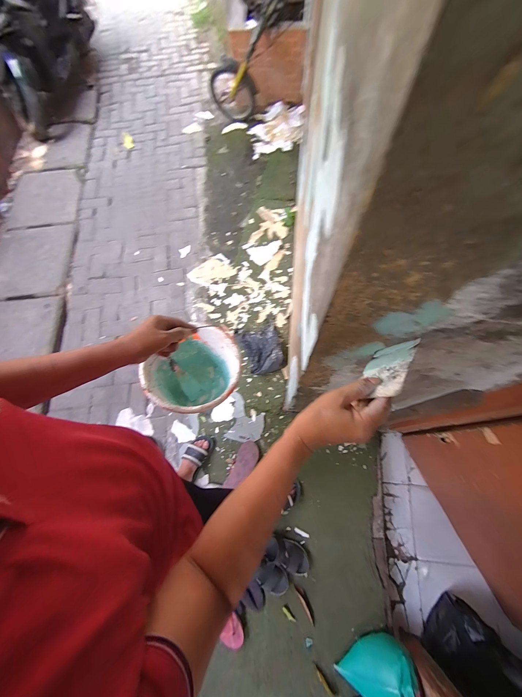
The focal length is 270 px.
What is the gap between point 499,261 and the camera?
0.939ft

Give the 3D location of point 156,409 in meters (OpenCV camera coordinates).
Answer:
(-0.583, 0.341, 1.478)

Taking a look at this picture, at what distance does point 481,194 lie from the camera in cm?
22.0

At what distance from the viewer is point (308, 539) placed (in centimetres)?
113.7

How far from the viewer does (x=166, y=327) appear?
0.50 m

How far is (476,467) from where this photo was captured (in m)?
1.10

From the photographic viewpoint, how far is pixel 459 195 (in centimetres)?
22.2

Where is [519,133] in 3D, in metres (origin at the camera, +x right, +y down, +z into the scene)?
(0.174, -0.144, 0.178)

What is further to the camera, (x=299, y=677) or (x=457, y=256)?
(x=299, y=677)

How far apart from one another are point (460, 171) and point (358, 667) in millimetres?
1513

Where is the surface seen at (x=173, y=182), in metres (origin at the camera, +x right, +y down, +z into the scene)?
(-0.722, -1.361, 2.177)

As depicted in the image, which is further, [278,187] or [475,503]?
[278,187]

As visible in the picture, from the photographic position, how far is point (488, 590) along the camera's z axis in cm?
111.4

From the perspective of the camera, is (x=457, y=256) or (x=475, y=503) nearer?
(x=457, y=256)

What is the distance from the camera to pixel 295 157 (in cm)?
199.0

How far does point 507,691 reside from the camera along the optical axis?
0.83 metres

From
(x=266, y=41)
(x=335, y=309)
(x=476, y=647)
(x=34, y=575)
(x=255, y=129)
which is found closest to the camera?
(x=34, y=575)

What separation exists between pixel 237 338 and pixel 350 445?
804 mm

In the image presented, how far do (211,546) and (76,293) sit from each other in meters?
2.05

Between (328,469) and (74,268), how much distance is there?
214.7cm

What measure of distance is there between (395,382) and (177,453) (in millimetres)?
1263

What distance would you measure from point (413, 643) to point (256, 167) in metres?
2.88

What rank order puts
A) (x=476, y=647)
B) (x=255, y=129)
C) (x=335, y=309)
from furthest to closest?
(x=255, y=129) > (x=476, y=647) > (x=335, y=309)
